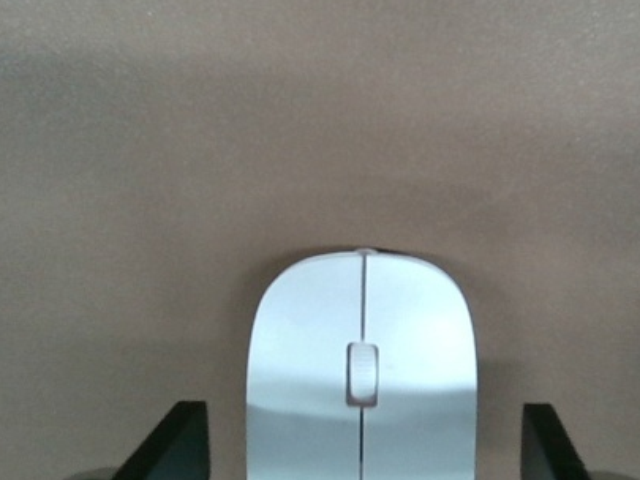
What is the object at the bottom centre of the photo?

It is a white computer mouse with a scroll wheel.

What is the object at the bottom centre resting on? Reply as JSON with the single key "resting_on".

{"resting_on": "plain brownish-grey surface"}

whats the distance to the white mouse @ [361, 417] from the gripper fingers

approx. 0.9 inches

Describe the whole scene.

A white computer mouse lies on a plain brownish-grey surface, cut off by the bottom edge of the photo. The dark tips of the gripper show at the bottom, one on each side of the mouse. The rest of the surface is empty.

